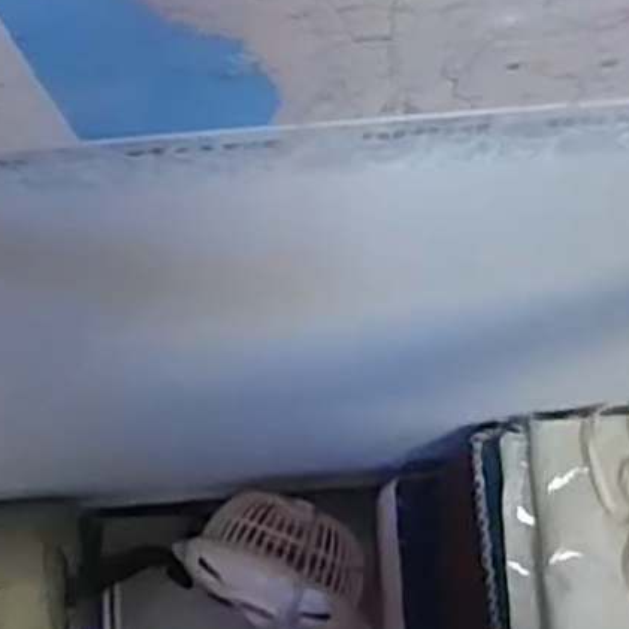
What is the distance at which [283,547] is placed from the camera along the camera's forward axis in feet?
4.245

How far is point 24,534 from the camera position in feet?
3.864

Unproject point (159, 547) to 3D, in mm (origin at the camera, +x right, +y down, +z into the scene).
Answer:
(-197, 293, 1353)

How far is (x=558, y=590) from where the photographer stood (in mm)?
926

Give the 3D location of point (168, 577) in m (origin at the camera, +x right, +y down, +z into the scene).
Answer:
(-0.186, 0.333, 1.365)

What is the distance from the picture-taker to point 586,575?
92.4cm

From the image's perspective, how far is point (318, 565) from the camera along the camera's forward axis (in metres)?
1.271

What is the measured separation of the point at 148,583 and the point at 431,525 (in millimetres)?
406

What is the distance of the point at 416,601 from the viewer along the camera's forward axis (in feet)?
3.895

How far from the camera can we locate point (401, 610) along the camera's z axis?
1.202 m

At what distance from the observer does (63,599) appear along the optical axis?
3.985 feet

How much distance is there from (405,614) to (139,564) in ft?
1.208

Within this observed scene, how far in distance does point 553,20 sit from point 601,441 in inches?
27.67

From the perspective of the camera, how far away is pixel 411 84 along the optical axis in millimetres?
330

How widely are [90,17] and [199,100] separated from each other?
5.8 cm

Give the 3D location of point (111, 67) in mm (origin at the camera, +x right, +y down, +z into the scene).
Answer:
(-60, -73, 304)
